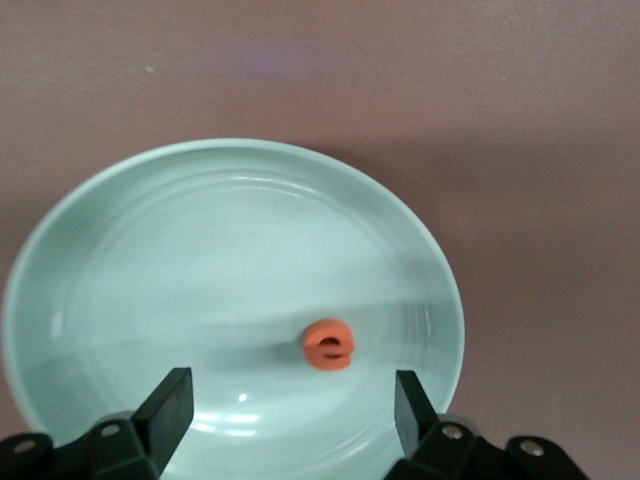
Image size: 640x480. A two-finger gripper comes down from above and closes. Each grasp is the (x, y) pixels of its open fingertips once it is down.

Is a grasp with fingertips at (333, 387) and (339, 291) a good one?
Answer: Yes

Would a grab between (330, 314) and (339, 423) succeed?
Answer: No

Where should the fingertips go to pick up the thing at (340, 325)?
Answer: [[283, 351], [374, 332]]

